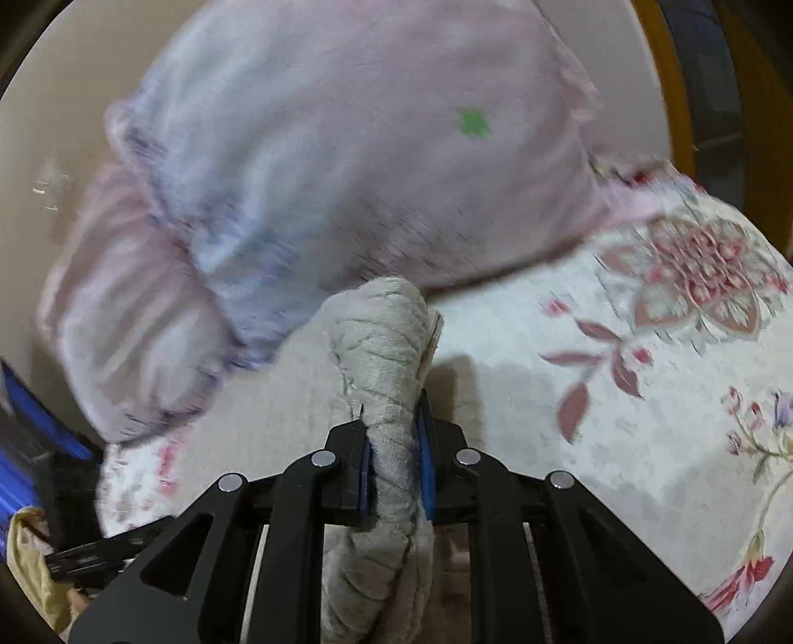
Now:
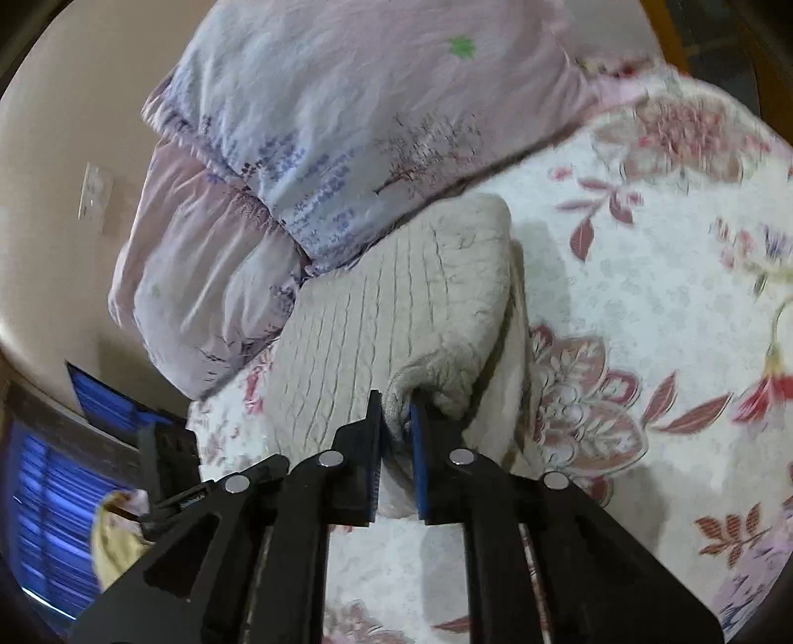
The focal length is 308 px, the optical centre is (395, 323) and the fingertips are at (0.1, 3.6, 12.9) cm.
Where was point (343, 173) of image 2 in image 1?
[291, 258]
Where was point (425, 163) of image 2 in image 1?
[390, 265]
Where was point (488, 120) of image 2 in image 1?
[480, 223]
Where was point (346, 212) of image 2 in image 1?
[287, 305]
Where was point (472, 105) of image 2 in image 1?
[466, 202]
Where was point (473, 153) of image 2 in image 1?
[452, 261]
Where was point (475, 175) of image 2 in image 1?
[447, 286]
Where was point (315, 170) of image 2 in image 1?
[260, 248]
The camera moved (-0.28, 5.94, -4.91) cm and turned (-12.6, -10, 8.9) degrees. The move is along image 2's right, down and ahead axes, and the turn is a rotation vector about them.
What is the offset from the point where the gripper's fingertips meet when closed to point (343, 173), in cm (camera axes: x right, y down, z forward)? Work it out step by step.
In image 1: (291, 258)
Lens distortion: too large to triangulate
Depth by eye ≈ 28.8 cm
Right of the camera ≈ -5.4 cm
Down from the camera ≈ -15.5 cm
Offset = (right, down, depth) - fingertips = (-5.4, -15.5, 28.8) - (0.1, 3.6, 12.9) = (-5.5, -19.1, 15.9) cm
If I closed now, would that point be between the fingertips? no
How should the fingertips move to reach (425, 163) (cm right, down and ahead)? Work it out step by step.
In image 1: (390, 265)
Lens distortion: too large to triangulate
Depth by eye ≈ 27.7 cm
Right of the camera ≈ 3.0 cm
Down from the camera ≈ -15.9 cm
Offset = (right, down, depth) - fingertips = (3.0, -15.9, 27.7) - (0.1, 3.6, 12.9) = (2.9, -19.5, 14.8) cm
If I closed now, would that point be between the fingertips? no
